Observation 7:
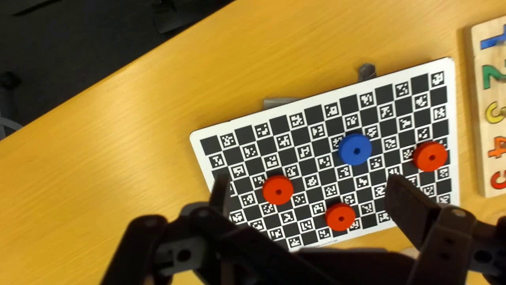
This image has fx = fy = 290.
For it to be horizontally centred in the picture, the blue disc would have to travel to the left.
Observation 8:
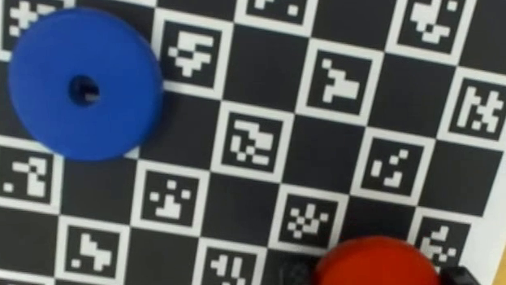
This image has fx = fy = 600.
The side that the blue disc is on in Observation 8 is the left.
